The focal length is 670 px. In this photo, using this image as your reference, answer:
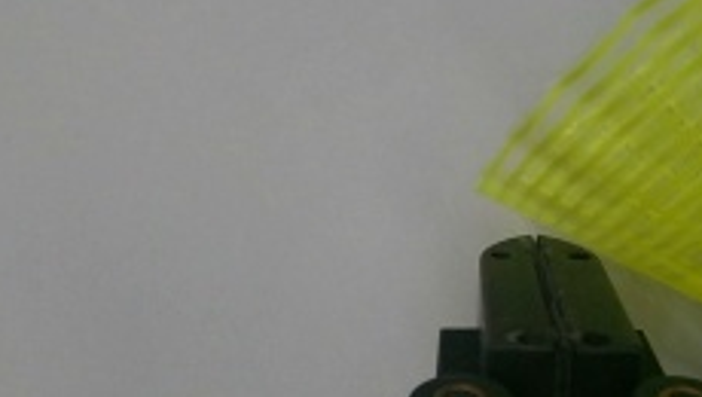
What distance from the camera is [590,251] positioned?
92mm

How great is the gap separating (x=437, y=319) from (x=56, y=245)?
8.7 cm

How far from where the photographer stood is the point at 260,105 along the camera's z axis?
0.16 m

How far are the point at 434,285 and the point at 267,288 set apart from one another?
35mm

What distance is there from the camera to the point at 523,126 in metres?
0.13

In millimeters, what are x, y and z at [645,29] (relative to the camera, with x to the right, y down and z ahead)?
(63, -37, 136)

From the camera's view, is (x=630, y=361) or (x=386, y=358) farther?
(x=386, y=358)

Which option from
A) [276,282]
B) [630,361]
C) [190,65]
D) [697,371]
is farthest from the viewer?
[190,65]

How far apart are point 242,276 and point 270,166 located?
0.083ft

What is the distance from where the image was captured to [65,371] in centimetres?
14.4

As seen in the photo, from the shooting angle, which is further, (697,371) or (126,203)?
(126,203)

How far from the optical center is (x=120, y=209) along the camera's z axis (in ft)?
0.52

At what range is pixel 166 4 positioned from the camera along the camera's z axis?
0.18 m

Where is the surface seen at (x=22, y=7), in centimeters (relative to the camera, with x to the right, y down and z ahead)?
(-8.3, -4.9, 19.2)

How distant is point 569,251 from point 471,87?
0.207ft

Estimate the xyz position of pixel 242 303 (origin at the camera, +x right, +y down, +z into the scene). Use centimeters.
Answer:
(-2.1, 2.2, 13.9)

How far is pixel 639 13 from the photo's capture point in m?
0.14

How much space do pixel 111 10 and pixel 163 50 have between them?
0.070ft

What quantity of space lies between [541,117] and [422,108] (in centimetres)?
2.7

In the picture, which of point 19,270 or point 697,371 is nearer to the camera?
point 697,371

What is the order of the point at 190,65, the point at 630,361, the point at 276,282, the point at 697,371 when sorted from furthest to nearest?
the point at 190,65 → the point at 276,282 → the point at 697,371 → the point at 630,361

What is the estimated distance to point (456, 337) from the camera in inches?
3.40

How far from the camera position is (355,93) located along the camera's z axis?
153 mm
